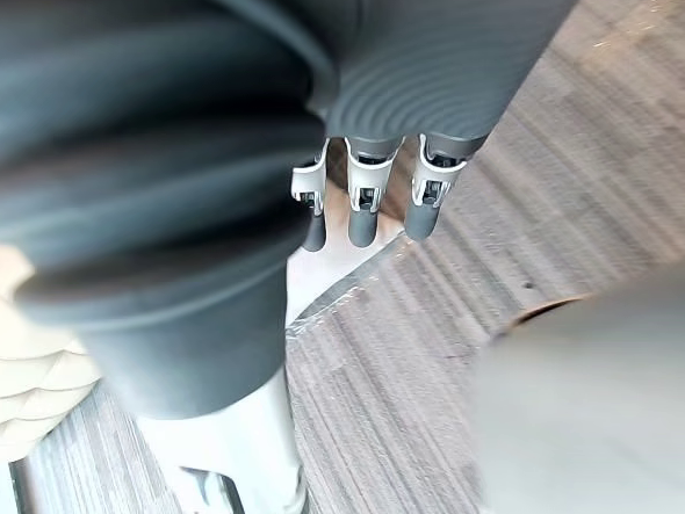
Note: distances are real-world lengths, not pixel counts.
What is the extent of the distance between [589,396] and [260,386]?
2.80 inches

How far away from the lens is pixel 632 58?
47.2 cm

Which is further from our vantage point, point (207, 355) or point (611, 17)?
point (611, 17)

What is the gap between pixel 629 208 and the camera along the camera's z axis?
45.3 centimetres

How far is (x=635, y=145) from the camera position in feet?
1.50

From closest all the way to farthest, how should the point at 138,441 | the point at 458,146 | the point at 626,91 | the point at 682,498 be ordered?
the point at 682,498, the point at 458,146, the point at 626,91, the point at 138,441

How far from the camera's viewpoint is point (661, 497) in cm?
6.2

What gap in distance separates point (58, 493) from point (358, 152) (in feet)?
5.25

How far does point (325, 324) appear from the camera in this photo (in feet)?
2.36

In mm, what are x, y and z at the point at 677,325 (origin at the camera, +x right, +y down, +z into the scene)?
(70, 14, 72)

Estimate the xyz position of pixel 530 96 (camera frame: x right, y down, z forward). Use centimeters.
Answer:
(27.8, -23.7, 53.6)

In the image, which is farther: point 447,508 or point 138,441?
point 138,441

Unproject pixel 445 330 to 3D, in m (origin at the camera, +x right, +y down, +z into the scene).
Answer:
(0.172, 0.123, 0.581)

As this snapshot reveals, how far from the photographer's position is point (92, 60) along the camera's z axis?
3.9 cm

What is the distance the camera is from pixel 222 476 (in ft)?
0.23

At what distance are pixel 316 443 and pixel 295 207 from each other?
0.75 meters

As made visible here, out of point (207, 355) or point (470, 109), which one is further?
point (470, 109)

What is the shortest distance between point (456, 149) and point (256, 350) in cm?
9.4

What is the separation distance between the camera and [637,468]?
6.6cm

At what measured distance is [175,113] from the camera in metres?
0.05

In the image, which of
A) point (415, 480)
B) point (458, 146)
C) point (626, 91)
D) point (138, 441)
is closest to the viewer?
point (458, 146)

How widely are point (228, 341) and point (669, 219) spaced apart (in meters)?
0.56

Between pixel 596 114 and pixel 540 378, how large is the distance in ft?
1.79
